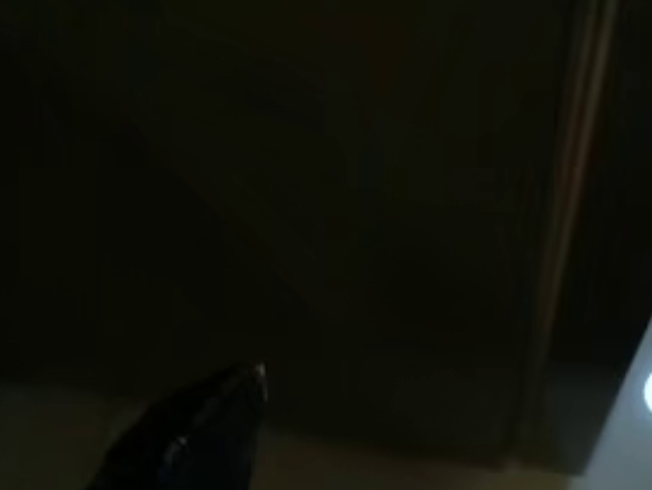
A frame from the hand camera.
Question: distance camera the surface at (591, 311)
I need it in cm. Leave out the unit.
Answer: 46.5

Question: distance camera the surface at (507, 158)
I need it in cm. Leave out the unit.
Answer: 36.8

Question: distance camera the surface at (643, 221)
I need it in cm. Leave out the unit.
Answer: 37.6

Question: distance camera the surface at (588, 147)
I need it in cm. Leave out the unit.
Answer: 34.6

